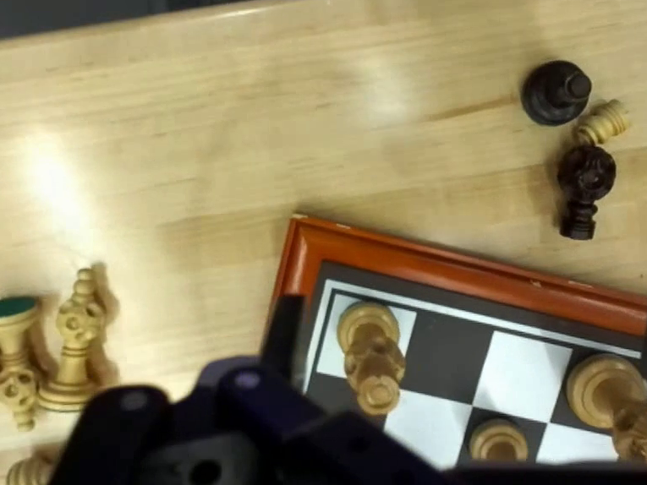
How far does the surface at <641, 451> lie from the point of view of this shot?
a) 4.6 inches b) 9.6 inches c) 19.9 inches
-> b
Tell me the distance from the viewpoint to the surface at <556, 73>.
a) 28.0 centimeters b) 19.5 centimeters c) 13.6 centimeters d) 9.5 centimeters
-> a
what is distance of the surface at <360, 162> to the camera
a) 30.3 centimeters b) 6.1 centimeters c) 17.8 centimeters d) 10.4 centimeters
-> a
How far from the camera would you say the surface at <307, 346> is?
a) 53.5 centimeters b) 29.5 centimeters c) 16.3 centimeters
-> b
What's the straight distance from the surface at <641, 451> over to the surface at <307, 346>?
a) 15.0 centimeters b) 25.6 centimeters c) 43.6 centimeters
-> a
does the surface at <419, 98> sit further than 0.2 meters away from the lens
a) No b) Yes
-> b
